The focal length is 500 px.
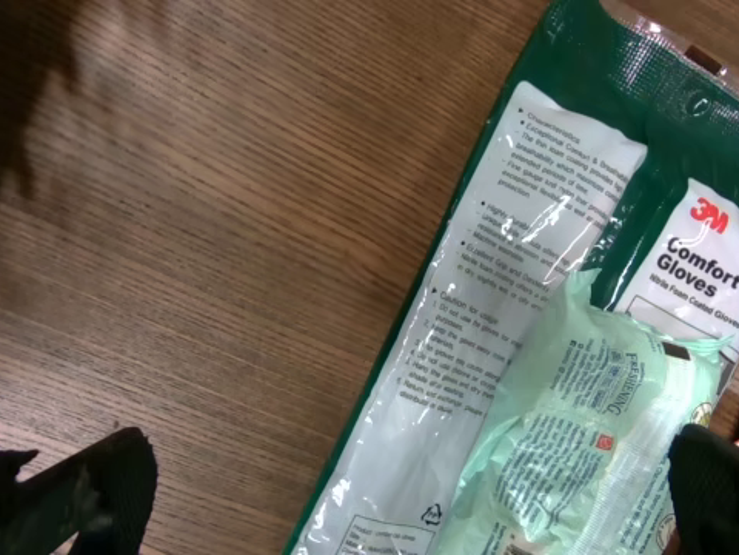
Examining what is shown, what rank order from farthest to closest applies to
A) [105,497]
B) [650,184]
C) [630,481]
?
1. [650,184]
2. [630,481]
3. [105,497]

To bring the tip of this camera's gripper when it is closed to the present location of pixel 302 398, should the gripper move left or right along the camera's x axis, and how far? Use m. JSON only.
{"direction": "left", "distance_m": 0.032}

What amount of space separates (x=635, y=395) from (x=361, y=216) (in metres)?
0.106

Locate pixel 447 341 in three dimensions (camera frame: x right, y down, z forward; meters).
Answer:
(0.029, 0.023, 0.180)

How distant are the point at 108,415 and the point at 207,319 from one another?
0.047m

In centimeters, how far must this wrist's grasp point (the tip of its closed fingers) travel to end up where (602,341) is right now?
8.3

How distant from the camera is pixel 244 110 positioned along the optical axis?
0.567ft

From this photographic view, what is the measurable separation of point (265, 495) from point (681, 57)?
223mm

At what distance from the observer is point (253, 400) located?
182 mm

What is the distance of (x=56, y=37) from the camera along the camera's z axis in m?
0.169

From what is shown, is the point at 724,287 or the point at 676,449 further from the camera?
the point at 724,287

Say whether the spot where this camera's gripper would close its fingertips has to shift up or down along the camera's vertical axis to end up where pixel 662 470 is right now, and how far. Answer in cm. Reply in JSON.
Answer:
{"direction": "down", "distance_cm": 2.7}

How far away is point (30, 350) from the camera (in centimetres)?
17.8

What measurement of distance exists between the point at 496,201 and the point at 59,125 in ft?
0.482

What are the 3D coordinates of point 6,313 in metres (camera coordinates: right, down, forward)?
(-0.120, 0.012, 0.176)

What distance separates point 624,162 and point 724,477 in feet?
0.417

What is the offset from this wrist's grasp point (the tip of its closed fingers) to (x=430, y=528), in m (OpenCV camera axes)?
(0.015, 0.062, 0.094)

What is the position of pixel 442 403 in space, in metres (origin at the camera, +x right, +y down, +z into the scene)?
(0.027, 0.046, 0.183)

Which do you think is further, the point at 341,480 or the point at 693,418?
the point at 341,480

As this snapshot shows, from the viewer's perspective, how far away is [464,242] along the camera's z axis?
17.6 centimetres

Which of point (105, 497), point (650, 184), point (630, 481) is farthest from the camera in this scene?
point (650, 184)

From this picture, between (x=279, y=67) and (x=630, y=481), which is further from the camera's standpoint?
(x=279, y=67)

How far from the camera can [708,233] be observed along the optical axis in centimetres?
17.0

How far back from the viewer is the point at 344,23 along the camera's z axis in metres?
0.172

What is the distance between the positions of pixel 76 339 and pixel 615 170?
0.196 meters

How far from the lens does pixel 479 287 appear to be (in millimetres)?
178

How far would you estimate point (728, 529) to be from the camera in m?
0.074
